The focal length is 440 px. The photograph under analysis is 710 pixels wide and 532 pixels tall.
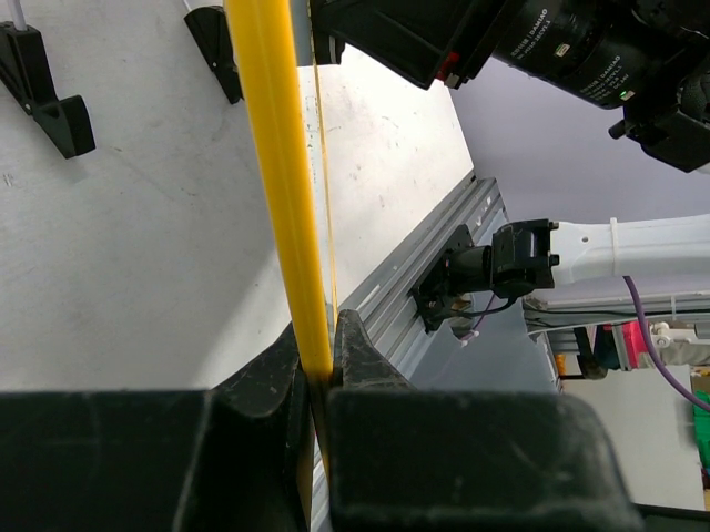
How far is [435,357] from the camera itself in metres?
0.567

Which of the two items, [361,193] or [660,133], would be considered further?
[361,193]

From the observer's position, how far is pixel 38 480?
31 mm

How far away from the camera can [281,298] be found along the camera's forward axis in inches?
14.72

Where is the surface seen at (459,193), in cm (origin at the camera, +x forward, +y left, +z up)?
(70.7, -18.4, 12.5)

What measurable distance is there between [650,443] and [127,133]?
9.608 ft

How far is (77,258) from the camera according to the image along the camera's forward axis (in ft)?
0.829

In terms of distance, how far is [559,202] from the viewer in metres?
0.782

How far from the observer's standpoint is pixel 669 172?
0.679m

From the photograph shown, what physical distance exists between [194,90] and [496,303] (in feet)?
1.845

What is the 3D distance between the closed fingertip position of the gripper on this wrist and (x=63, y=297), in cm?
18.2

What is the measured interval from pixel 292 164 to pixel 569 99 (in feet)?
2.530

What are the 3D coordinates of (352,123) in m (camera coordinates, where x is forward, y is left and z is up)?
(0.490, -0.006, 0.166)

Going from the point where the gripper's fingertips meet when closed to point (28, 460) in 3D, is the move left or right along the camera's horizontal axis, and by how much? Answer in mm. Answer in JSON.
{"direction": "left", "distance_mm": 18}

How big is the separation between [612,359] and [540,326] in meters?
0.928

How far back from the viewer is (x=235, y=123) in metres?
0.359

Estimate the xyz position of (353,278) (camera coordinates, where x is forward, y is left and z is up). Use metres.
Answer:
(0.457, -0.007, -0.009)

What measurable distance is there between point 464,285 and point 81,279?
45.6 cm

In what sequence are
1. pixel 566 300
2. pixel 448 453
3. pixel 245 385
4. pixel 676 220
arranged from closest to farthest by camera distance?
pixel 448 453
pixel 245 385
pixel 676 220
pixel 566 300

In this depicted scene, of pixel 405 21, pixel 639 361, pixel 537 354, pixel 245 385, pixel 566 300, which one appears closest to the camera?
pixel 245 385

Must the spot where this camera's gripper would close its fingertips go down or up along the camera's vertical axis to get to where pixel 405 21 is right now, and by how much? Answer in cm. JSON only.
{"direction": "up", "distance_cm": 16.1}

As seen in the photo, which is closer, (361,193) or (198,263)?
(198,263)

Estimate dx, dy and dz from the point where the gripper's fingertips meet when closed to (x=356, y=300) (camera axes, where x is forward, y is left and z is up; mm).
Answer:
(308, -16, -15)

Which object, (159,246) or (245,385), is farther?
(159,246)

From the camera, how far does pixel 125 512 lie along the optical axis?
0.029 metres

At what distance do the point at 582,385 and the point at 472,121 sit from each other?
8.041 ft

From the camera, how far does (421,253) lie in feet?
1.885
